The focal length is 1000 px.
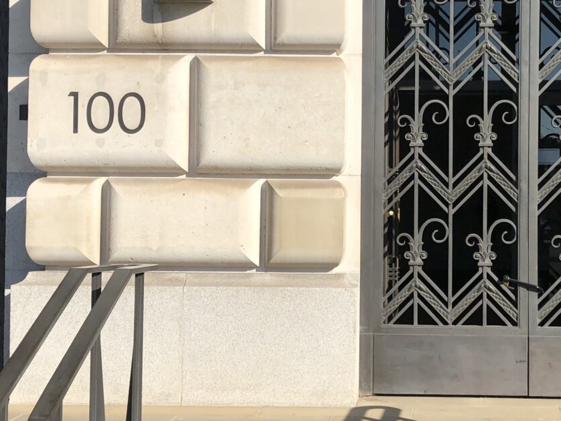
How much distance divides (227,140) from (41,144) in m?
1.21

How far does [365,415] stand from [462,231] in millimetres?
1451

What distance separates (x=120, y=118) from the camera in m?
6.56

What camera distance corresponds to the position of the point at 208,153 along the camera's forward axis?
6.49m

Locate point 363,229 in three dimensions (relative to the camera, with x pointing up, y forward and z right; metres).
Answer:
(-0.13, 6.76, 0.57)

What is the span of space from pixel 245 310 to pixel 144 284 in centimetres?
66

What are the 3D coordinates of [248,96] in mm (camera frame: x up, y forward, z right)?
(732, 6463, -203)

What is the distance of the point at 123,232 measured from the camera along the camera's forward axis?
657 cm

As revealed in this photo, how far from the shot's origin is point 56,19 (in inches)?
260

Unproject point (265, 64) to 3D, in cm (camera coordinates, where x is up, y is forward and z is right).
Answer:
(94, 647, -9)

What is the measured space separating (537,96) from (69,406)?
3.68m

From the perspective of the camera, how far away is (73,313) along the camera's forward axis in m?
6.55

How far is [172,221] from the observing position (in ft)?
21.4

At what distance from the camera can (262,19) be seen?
648cm

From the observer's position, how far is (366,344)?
6725 millimetres

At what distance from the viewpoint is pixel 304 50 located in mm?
6489

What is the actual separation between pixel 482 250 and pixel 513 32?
4.94 ft

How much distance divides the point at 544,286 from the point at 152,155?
8.97ft
